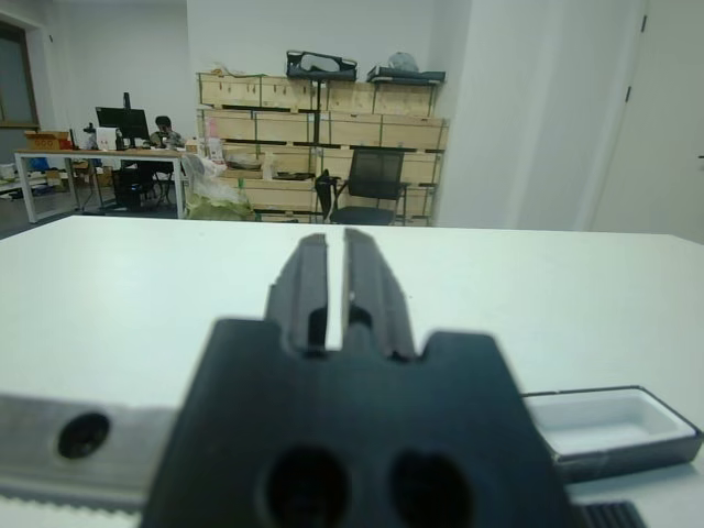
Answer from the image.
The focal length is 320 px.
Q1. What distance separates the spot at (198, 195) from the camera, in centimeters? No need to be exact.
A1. Somewhere near 223 cm.

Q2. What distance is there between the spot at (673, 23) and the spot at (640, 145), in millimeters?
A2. I get 702 mm.

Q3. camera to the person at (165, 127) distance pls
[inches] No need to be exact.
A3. Roughly 136 in.

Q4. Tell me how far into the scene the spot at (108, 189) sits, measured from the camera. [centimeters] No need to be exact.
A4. That's 339 cm.

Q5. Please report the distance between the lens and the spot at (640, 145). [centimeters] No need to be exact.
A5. Roughly 198 cm.

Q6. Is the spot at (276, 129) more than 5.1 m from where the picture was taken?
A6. No

